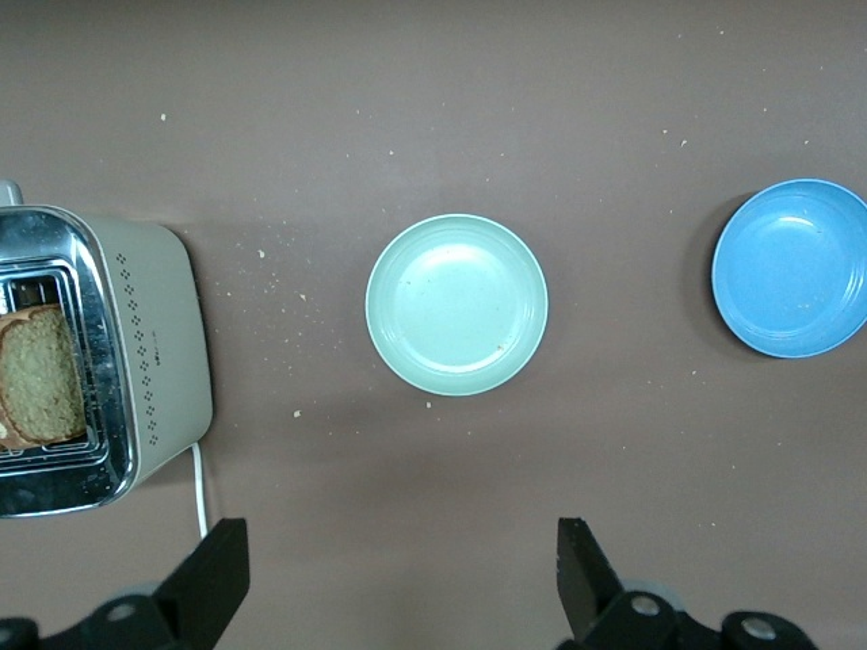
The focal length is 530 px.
Is the slice left or right of the gripper, and by how much? Roughly is fine. Spell it out.
thirty centimetres to the left
Is the toaster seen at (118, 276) left or right of the gripper, and by how much? Roughly is fine. Spell it out.
twenty-five centimetres to the left
what depth is the slice at
Roughly is fine. Spell it out.
forty-one centimetres
